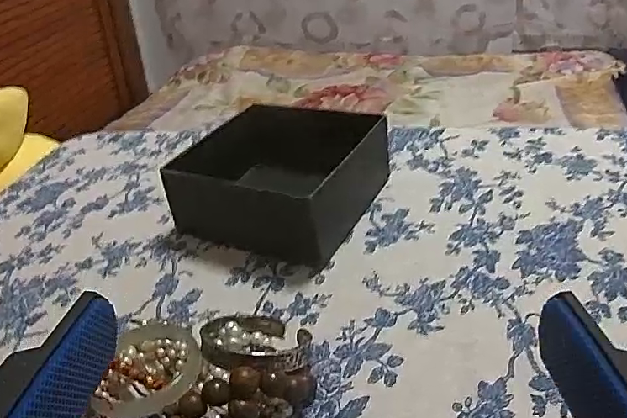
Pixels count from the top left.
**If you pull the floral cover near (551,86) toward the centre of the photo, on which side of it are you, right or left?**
left

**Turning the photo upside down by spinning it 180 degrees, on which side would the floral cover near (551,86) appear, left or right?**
left

